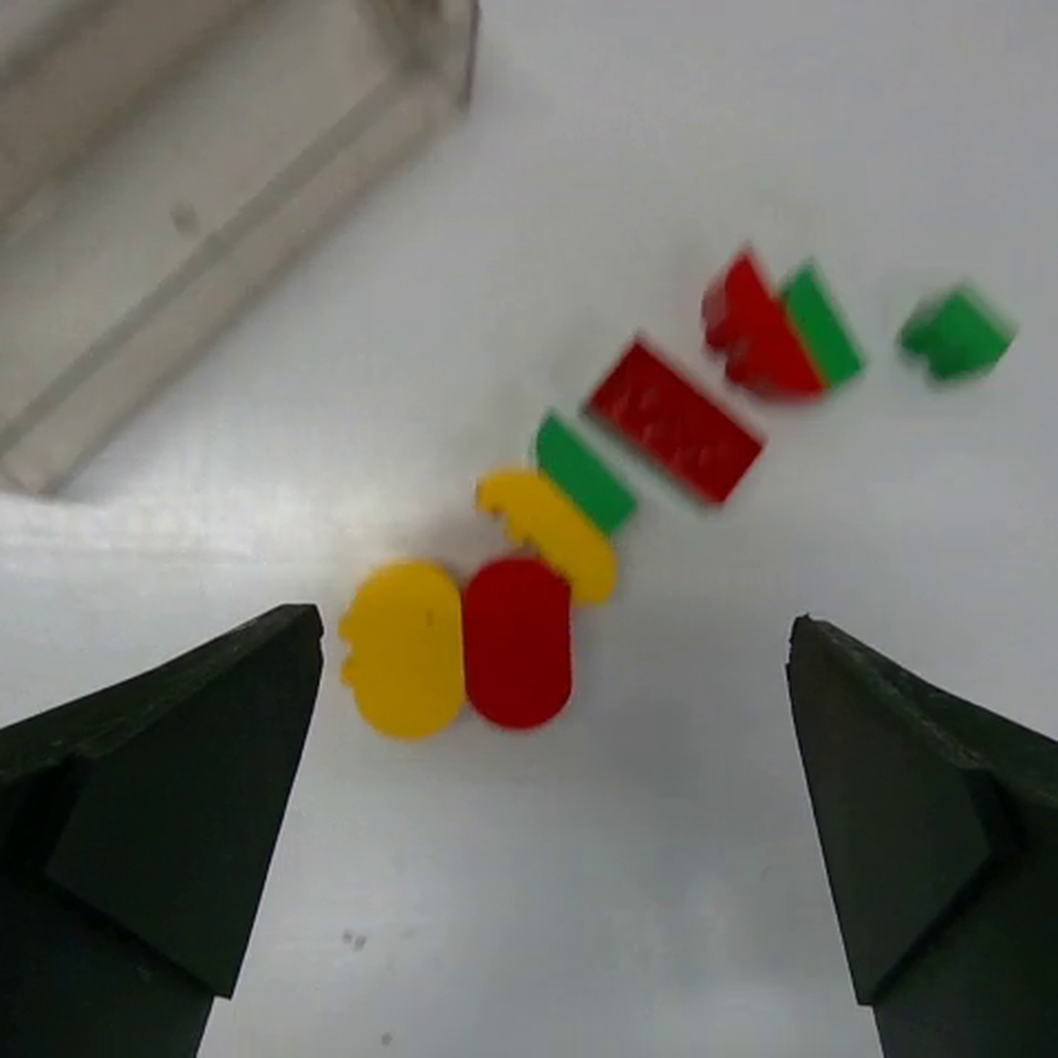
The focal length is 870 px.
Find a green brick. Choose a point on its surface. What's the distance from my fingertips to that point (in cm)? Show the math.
Where the fingertips would meet: pixel (548, 634), depth ≈ 14.9 cm
Green brick: pixel (832, 347), depth ≈ 33.0 cm
Ahead = object depth - fingertip depth = 33.0 - 14.9 = 18.1 cm
Right of the fingertips ≈ 10.1 cm
Down from the fingertips ≈ -8.9 cm
Distance = √(ahead² + right² + down²) = √(18.1² + 10.1² + (-8.9)²) = 22.6 cm
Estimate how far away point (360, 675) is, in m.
0.30
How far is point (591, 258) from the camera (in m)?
0.35
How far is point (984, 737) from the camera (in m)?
0.09
